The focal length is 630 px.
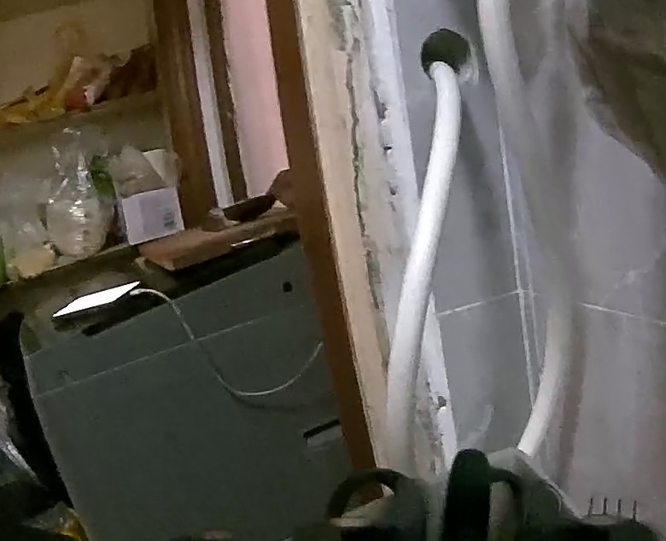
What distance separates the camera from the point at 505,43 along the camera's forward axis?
35.3 cm

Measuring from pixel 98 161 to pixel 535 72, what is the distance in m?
1.37

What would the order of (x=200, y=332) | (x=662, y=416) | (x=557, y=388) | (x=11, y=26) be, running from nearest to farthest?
(x=662, y=416), (x=557, y=388), (x=200, y=332), (x=11, y=26)

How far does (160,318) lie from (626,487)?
2.043 ft

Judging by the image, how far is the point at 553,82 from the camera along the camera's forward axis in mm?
461

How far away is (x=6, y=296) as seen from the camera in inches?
58.68

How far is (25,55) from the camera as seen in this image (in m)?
1.51

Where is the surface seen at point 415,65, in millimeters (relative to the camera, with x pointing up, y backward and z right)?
(173, -509, 63)

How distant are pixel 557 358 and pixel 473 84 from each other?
0.806 ft

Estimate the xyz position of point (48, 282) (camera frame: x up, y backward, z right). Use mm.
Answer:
(-15, -1548, -755)

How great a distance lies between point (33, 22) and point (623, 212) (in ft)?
5.40

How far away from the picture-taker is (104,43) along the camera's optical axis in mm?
1579

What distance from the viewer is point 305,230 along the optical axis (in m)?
0.63

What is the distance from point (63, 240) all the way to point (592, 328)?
1438 mm

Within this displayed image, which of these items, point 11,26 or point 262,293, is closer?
point 262,293

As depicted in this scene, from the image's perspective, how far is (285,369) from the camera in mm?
922

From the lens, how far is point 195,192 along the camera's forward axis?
1636mm

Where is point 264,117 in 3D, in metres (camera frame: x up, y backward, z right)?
(0.336, -1.367, -0.159)

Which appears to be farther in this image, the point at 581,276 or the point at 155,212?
the point at 155,212

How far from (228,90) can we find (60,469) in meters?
1.05

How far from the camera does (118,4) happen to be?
157.8 centimetres

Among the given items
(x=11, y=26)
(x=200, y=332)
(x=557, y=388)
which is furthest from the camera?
(x=11, y=26)
